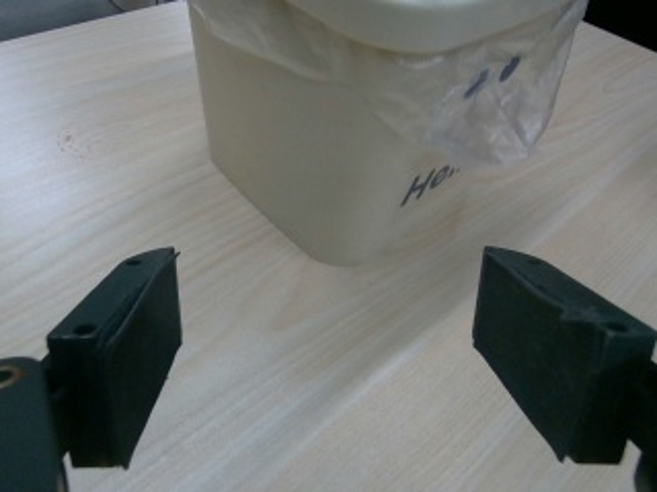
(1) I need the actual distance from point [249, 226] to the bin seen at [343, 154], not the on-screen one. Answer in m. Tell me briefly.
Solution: The straight-line distance between point [249, 226] and the bin seen at [343, 154] is 0.093m.
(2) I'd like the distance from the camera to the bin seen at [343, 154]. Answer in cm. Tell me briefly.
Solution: The bin seen at [343, 154] has a depth from the camera of 19.3cm.
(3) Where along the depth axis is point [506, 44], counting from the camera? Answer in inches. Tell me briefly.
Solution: In camera coordinates, point [506, 44] has a depth of 7.0in.
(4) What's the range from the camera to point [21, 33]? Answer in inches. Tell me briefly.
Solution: The estimated depth of point [21, 33] from the camera is 63.3in.
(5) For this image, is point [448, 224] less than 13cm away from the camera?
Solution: Nope.
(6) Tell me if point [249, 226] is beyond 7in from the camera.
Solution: Yep.
